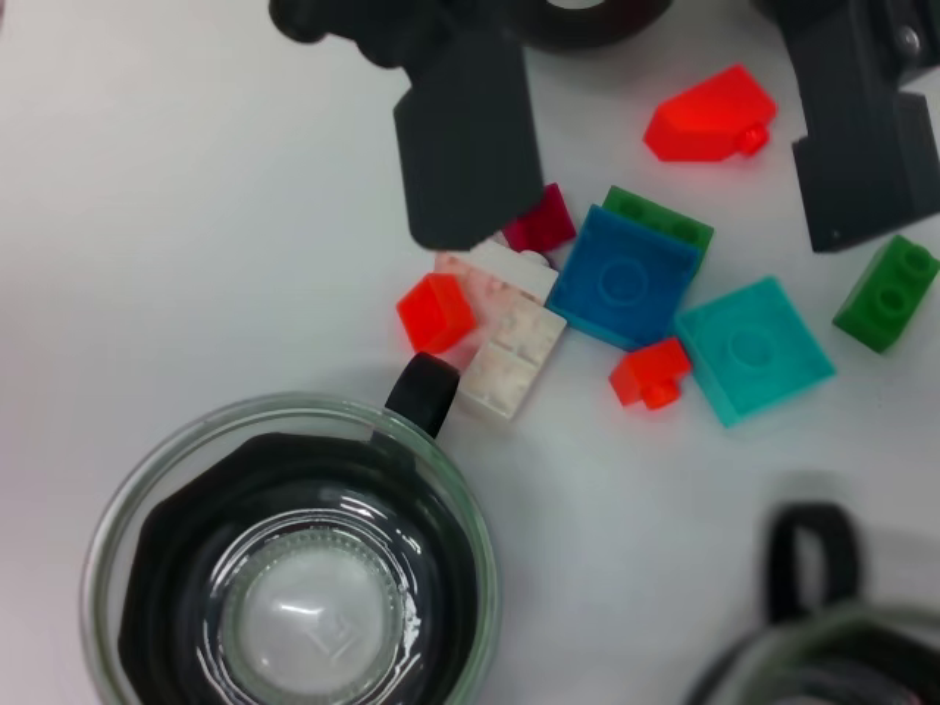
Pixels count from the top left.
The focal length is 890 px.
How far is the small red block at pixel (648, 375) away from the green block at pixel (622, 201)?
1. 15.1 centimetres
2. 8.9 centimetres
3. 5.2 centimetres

3

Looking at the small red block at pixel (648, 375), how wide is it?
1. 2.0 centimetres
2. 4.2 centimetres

1

